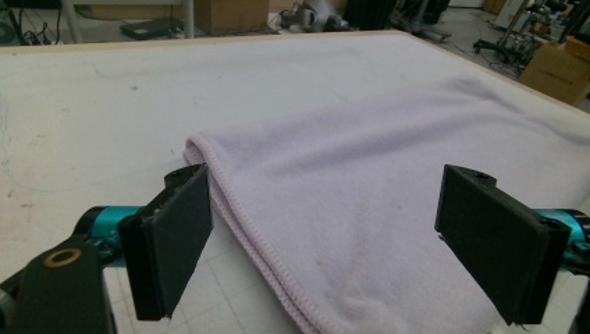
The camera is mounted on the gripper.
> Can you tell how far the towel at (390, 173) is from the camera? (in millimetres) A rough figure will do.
243 mm
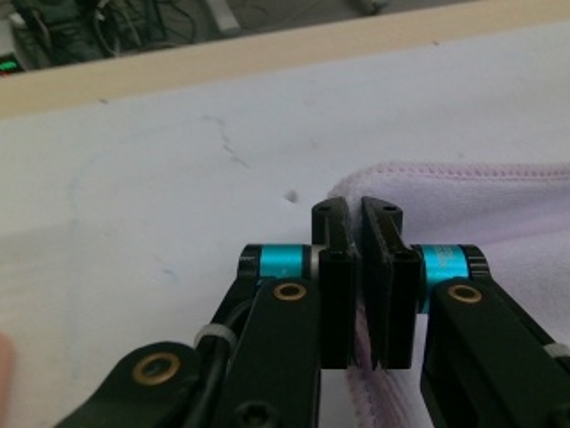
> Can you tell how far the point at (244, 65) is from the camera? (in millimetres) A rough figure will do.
233 mm
